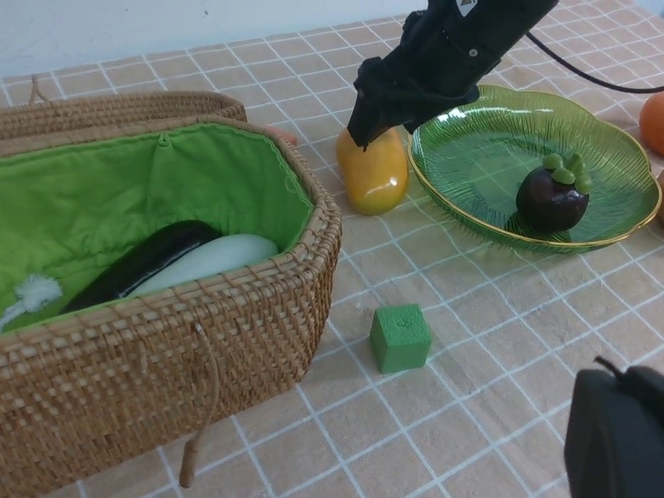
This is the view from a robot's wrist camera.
the surface at (580, 243) distance from viewpoint (inches):
21
can see the eggplant:
yes
green plate in view:
yes
